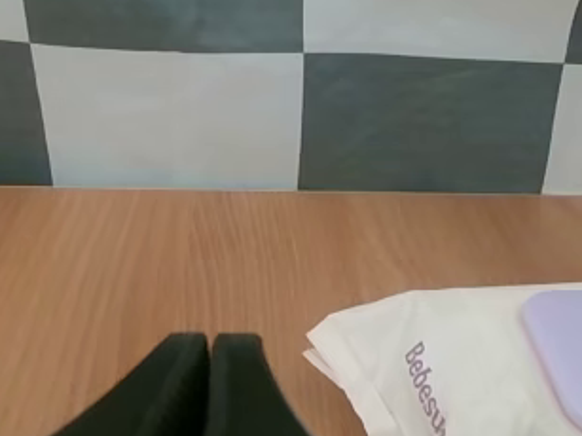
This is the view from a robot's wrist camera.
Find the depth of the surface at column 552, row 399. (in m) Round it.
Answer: 0.22 metres or so.
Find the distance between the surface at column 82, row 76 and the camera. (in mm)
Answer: About 426 millimetres from the camera.
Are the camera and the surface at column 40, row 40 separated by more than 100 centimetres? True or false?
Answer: false
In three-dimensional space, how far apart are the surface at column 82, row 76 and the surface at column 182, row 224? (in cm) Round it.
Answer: Just about 10 centimetres.
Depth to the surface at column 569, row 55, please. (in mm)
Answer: 429 millimetres.
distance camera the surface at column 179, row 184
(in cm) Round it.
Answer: About 46 centimetres from the camera.
